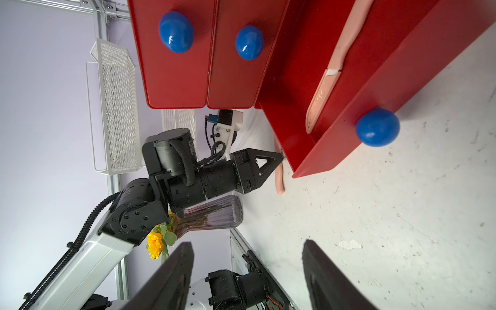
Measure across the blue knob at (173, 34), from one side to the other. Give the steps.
True size ≈ 2.9 cm
Edge pixels: (164, 44), (188, 20)
Apparent size = √((188 - 164)² + (44 - 20)²) = 34 px
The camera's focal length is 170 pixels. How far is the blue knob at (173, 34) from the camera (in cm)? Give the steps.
Depth = focal length · true size / apparent size = 170 · 2.9 / 34 = 14.5 cm
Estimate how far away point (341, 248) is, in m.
0.230
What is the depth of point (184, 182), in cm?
28.7
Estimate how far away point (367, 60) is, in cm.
18.5
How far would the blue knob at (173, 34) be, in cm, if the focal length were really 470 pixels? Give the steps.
Depth = focal length · true size / apparent size = 470 · 2.9 / 34 = 40.1 cm
